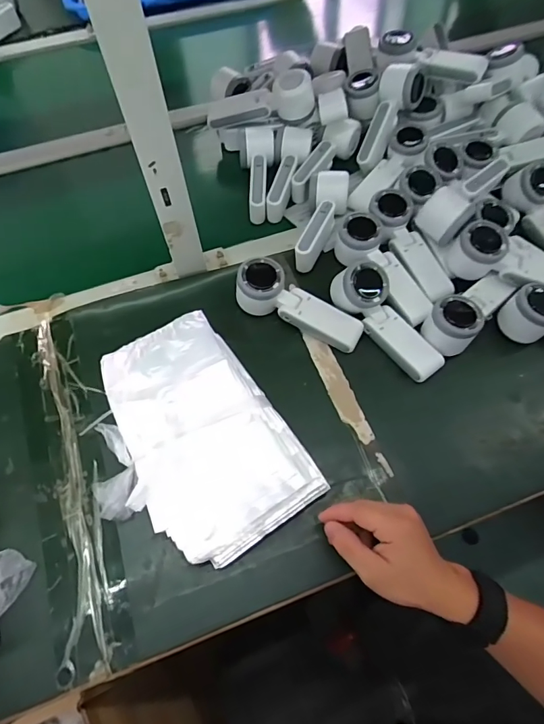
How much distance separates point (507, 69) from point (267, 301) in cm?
53.6

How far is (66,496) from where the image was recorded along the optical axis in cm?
46.6

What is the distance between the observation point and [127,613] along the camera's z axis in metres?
0.414

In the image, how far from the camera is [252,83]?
2.444ft

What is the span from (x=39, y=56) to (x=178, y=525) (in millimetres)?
999

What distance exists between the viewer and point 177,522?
16.43 inches

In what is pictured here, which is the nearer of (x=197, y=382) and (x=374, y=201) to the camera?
(x=197, y=382)

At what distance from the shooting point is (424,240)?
0.582 m

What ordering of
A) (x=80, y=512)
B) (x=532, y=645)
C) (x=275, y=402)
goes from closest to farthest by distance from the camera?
(x=532, y=645) < (x=80, y=512) < (x=275, y=402)

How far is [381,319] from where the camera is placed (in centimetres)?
53.6

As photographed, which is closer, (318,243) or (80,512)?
(80,512)

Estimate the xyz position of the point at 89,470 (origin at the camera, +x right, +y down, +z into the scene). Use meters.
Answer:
(-0.199, 0.119, 0.475)

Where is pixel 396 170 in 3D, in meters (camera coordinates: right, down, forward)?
(0.187, -0.288, 0.652)

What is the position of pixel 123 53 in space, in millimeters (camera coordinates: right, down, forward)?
(-117, -243, 342)

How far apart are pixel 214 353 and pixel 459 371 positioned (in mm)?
302

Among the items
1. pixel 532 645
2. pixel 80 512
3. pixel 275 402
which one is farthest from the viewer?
pixel 275 402

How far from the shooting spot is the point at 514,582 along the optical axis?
42.88 inches

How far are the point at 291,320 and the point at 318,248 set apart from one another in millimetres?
120

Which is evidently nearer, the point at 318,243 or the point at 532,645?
the point at 532,645

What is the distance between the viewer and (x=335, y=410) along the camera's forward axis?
50.8cm

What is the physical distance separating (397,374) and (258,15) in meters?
1.021

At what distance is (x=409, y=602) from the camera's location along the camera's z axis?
385 mm

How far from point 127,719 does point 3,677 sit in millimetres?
207
